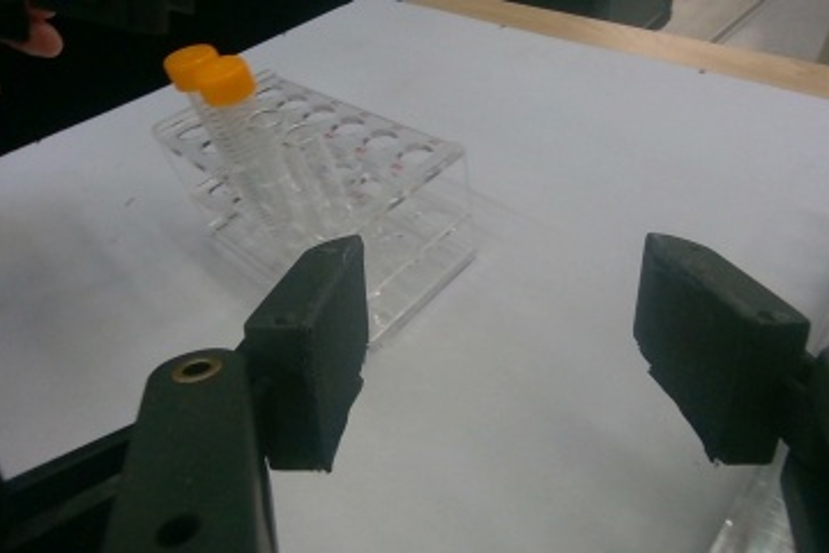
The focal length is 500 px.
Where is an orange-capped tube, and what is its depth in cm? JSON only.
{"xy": [224, 79], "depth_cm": 18.8}
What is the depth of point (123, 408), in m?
0.233
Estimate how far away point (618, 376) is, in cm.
22.2
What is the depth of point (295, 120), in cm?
26.3
